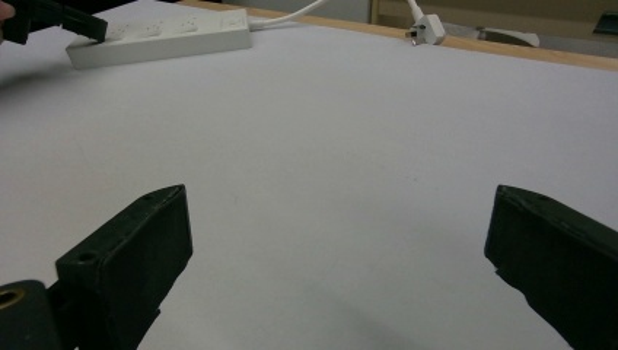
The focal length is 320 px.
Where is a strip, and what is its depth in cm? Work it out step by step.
Position in the image: (161, 32)
Edge pixels: (67, 49), (247, 27)
Span in pixels = sqrt((247 - 67)**2 + (49 - 27)**2) = 181 px
Physical span ~ 20.9 cm
Distance = focal length * physical span / span in pixels = 320 * 20.9 / 181 = 37.0 cm
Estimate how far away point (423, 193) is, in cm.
19.9
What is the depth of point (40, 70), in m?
0.378
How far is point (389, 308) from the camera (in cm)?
14.7
